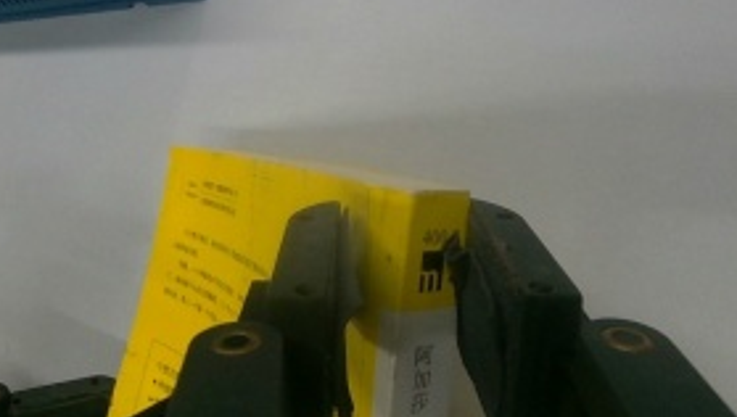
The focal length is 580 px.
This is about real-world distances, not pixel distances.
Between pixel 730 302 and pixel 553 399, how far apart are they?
0.306 feet

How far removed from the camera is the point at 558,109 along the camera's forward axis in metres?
0.17

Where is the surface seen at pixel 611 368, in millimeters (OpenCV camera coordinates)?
(28, 18, 66)

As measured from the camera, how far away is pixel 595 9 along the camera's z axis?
17.1cm

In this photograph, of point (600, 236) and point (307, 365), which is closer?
point (307, 365)

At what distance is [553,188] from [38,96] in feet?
0.87

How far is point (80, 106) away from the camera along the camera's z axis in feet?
0.90

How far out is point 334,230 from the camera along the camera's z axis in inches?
3.77

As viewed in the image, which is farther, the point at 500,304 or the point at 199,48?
the point at 199,48

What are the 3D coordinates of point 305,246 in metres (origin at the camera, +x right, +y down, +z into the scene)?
(-0.010, 0.006, 0.089)

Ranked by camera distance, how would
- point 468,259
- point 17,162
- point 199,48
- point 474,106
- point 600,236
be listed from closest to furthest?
1. point 468,259
2. point 600,236
3. point 474,106
4. point 199,48
5. point 17,162

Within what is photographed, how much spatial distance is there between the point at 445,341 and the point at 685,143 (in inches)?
3.78

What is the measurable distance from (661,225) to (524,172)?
0.04m

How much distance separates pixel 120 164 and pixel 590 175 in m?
0.20

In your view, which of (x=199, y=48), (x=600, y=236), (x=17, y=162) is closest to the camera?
(x=600, y=236)

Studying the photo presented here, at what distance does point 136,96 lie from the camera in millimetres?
258

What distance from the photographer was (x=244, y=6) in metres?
0.24

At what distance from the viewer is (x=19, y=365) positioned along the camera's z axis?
0.26 m

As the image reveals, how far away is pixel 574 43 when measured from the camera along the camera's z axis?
0.564ft

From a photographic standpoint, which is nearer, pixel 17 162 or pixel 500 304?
pixel 500 304

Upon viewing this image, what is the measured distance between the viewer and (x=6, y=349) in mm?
267

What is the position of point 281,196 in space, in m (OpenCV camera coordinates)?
(-0.022, -0.003, 0.145)

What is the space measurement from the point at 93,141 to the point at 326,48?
128 mm
